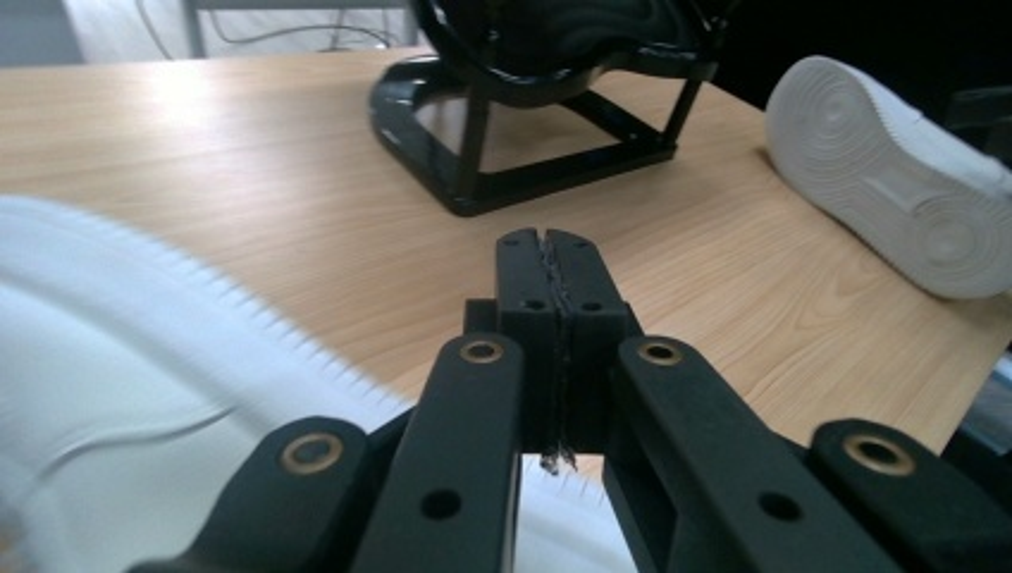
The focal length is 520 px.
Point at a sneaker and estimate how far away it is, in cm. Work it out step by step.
Location: (884, 170)
Edge pixels: (862, 234), (934, 124)
Apparent size = sqrt((934 - 862)**2 + (234 - 124)**2) = 131 px
Physical size ~ 10.7 cm
Distance from the camera = focal length * physical size / apparent size = 520 * 10.7 / 131 = 42.5 cm
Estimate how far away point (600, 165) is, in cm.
44.7
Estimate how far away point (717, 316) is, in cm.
34.6
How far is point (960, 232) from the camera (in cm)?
39.8
